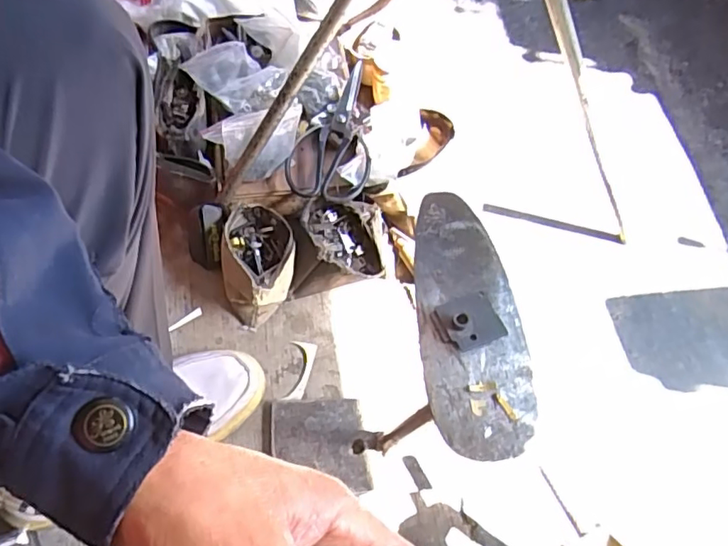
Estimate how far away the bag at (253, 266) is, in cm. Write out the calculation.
Opposite edges: (255, 204), (255, 328)
Actual span: about 14.2 cm
Span in pixels = 328 - 204 = 124 px
Focal length: about 570 px
Distance = focal length * actual span / span in pixels = 570 * 14.2 / 124 = 65.3 cm
